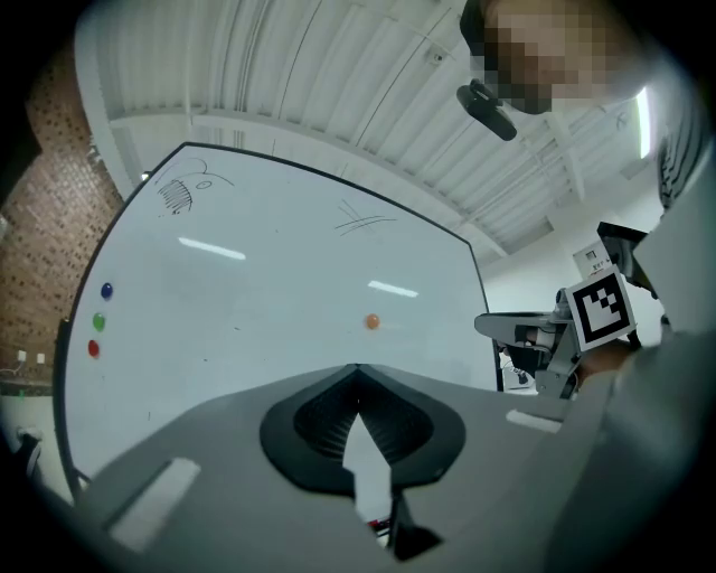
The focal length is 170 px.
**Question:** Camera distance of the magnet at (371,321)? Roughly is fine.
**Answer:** The depth is 348 millimetres.

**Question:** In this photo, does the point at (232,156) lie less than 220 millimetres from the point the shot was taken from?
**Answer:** Nope.

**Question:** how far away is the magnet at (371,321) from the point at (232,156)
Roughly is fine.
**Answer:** roughly 583 millimetres

